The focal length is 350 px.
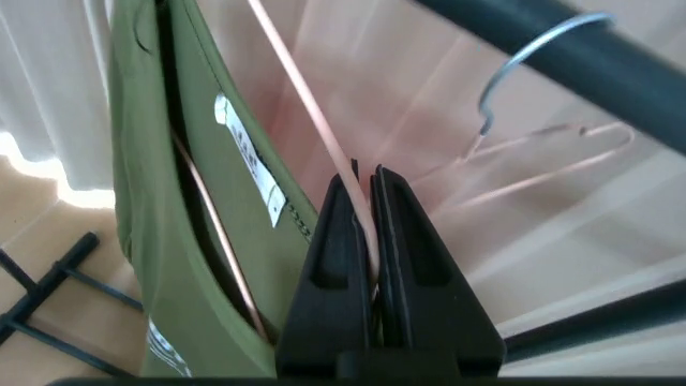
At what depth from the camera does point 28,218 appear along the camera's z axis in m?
0.946

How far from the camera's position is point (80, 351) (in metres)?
0.852

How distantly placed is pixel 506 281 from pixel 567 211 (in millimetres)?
275

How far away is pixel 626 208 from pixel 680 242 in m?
0.133

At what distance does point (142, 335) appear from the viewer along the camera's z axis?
0.918 meters

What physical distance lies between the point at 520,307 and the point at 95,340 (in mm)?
1081

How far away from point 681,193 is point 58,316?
1301mm

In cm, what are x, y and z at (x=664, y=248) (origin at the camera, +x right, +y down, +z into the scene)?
(54.7, 9.4, 57.6)

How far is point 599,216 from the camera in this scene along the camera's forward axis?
549mm

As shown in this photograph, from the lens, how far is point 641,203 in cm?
50.8

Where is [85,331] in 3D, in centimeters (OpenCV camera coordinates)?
(-66.0, 35.7, 87.5)

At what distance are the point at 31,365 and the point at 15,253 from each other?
293 millimetres

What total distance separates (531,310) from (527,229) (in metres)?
0.346

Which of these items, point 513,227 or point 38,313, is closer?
point 513,227

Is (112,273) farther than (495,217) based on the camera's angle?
Yes

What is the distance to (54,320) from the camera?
86.4cm

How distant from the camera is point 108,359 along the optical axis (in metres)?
0.866

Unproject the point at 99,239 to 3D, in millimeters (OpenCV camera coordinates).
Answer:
(-699, 134, 984)

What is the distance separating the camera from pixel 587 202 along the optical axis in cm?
53.2

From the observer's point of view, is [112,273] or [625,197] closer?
[625,197]

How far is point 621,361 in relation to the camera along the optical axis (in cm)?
80.6
